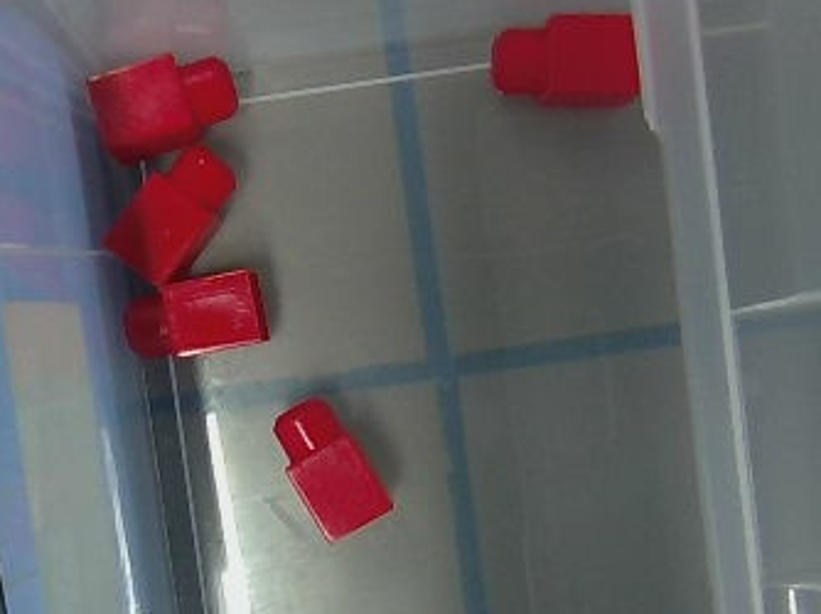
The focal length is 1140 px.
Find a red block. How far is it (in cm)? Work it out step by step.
Position in the image: (333, 465)
Opposite edges: (293, 409), (364, 527)
Size in the image = sqrt((364 - 293)^2 + (527 - 409)^2) = 138 px
Physical size: about 5.7 cm
Depth = focal length * physical size / size in the image = 1140 * 5.7 / 138 = 47.1 cm
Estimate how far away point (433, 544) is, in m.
0.50
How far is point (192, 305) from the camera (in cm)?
46.3
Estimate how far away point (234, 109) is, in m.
0.47
